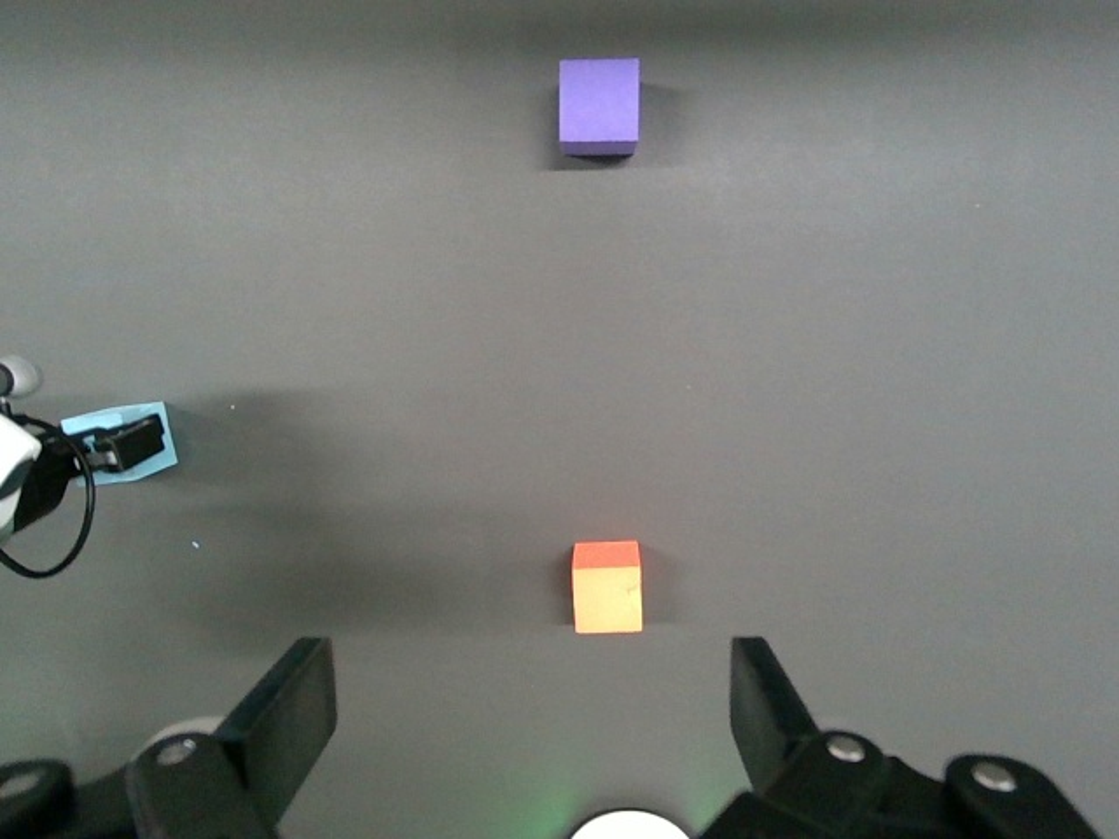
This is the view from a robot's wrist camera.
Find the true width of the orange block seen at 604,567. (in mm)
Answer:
59mm
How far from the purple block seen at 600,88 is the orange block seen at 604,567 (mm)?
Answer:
397mm
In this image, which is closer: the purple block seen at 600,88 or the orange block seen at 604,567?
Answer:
the purple block
